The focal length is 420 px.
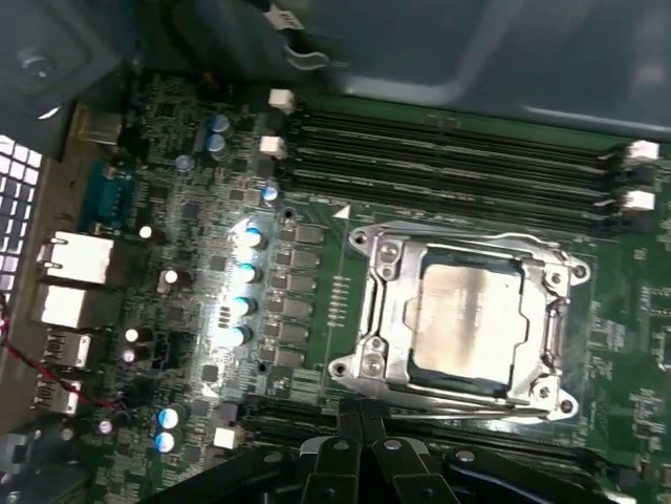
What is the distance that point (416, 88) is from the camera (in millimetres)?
182

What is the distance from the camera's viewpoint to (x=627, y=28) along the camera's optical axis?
12.5cm

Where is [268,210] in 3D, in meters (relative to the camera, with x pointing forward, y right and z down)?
(0.183, -0.029, -0.021)

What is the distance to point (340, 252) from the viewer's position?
180 mm

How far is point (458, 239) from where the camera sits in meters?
0.177

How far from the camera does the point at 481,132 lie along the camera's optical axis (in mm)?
183

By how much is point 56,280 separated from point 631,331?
232mm

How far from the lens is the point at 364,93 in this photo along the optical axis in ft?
0.617

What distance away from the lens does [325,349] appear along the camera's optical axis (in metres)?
0.176

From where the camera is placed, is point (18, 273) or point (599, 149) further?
point (599, 149)

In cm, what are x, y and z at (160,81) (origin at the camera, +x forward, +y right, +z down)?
(19.1, -8.0, -8.2)

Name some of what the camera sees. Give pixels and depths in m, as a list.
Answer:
- cpu (460, 313): 0.169 m

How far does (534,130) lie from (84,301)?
19.8 centimetres

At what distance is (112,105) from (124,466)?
15.4 cm

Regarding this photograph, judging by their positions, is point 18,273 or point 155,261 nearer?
point 18,273

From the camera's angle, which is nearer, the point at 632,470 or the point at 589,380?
the point at 632,470

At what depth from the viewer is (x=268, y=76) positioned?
0.183 m

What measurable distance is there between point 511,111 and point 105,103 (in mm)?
174
